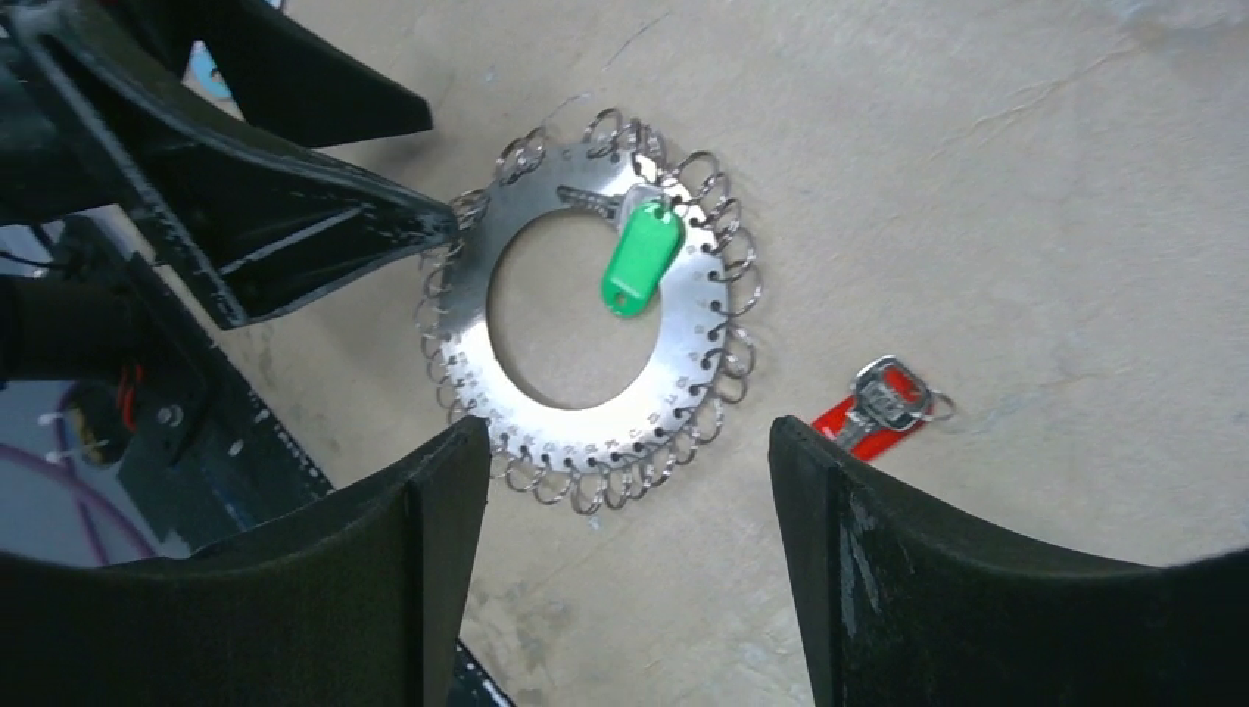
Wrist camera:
Question: Determine the physical width of the green key.
Answer: 22 mm

Question: Could you tell me how long the green key is in the real world?
Answer: 48 mm

